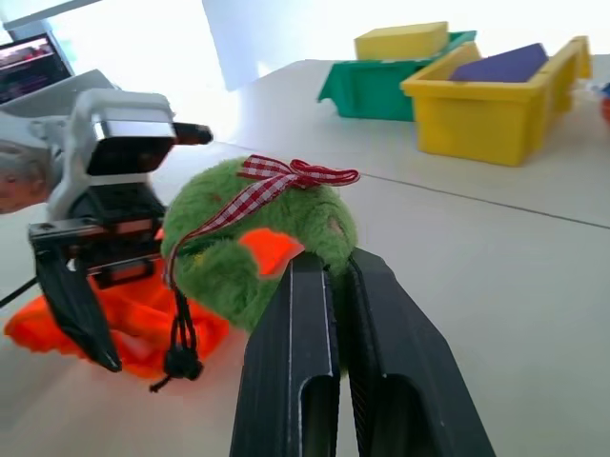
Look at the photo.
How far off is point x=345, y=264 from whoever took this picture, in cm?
9.0 centimeters
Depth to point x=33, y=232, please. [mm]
187 millimeters
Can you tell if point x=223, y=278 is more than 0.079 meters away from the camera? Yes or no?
yes
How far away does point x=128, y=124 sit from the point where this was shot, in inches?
7.2 inches
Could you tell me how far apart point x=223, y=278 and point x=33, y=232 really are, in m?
0.141 meters
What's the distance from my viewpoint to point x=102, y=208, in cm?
20.4 centimeters
